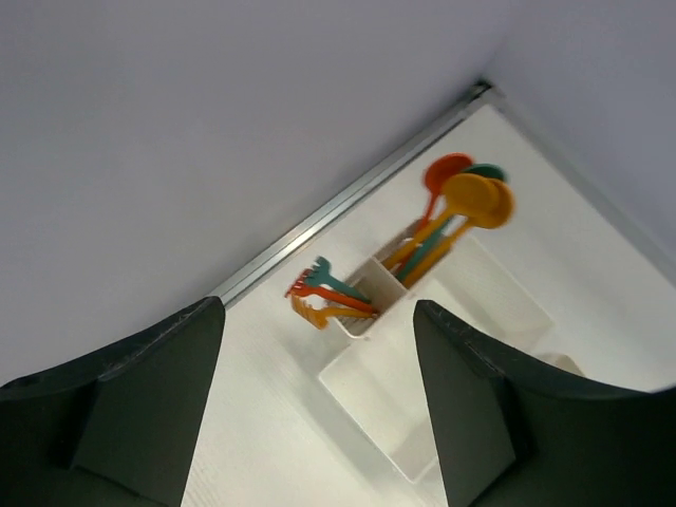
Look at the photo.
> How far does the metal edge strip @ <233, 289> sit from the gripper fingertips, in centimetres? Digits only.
34.6
